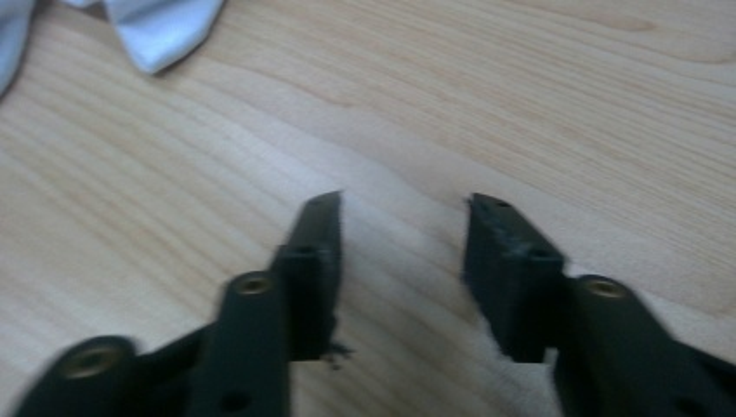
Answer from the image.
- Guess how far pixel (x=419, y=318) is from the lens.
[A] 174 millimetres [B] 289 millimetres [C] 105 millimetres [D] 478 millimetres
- C
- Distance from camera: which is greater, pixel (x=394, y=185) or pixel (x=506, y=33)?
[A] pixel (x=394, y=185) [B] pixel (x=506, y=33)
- B
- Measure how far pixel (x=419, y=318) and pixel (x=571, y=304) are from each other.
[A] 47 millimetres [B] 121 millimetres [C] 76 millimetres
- A
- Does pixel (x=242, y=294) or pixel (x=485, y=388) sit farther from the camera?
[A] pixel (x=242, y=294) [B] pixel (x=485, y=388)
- B
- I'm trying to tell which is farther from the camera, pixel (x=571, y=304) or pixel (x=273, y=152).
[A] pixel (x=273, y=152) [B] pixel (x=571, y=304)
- A
